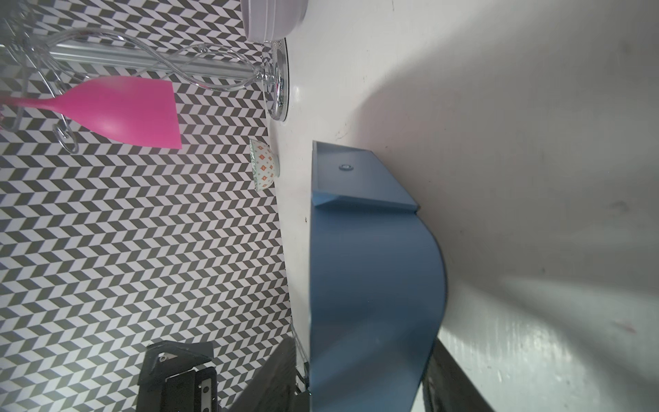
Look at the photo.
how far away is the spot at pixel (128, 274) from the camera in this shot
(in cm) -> Its depth is about 54.3 centimetres.
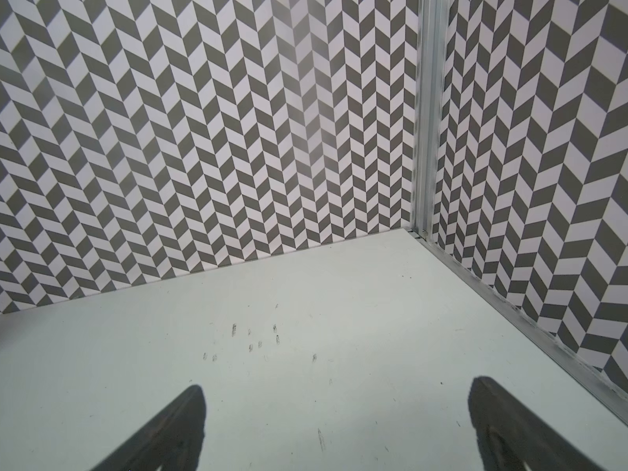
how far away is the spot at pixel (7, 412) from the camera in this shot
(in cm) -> Its depth is about 25.8 centimetres.
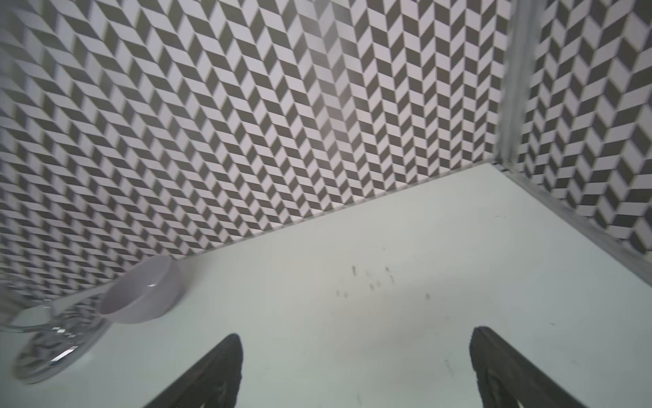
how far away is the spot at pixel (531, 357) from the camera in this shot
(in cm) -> Its depth is about 22.2 centimetres.
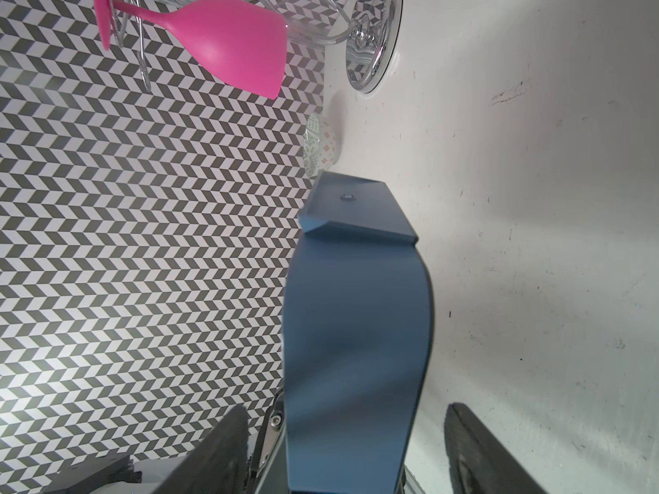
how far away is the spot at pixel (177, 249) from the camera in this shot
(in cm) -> Its depth is about 58.3 centimetres.
